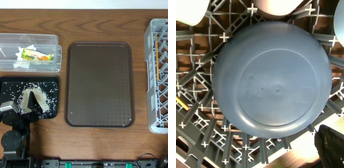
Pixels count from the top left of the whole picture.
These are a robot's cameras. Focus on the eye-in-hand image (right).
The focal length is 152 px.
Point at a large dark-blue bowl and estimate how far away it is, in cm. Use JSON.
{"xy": [272, 79], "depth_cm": 21.4}
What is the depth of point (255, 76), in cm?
21.3
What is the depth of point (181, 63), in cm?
31.7
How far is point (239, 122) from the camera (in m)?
0.242
